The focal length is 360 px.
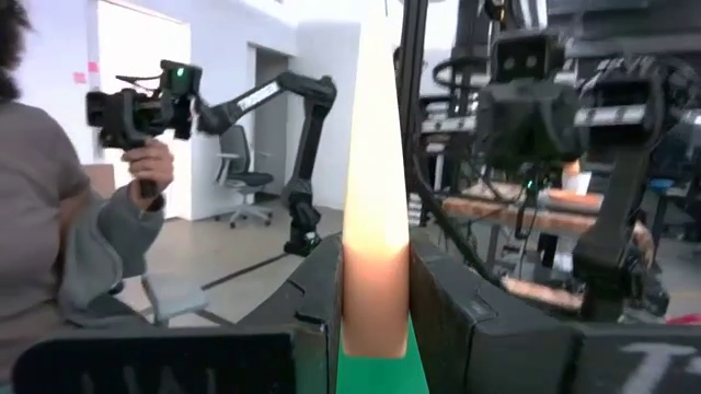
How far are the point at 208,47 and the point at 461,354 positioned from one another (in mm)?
4365

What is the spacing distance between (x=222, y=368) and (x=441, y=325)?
0.053 meters

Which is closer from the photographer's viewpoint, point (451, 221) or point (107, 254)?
point (107, 254)

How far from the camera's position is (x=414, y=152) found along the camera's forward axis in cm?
66.9

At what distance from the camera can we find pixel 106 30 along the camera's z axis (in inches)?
126.20

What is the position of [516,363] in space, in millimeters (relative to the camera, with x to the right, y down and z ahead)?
(23, 24, 50)

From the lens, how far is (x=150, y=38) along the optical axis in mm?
3458

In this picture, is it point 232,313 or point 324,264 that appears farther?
point 232,313

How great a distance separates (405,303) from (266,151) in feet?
14.365

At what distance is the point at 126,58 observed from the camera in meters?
3.341

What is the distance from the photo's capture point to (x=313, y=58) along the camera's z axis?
4.322m

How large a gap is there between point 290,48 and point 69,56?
7.597 ft

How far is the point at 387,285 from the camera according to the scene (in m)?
0.094

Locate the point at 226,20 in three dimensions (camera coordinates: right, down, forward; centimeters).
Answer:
(-140.3, -193.5, 387.8)

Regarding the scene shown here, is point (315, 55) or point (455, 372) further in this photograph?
point (315, 55)

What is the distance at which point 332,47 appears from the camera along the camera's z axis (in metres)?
4.190

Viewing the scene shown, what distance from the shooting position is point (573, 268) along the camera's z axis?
1.891 ft
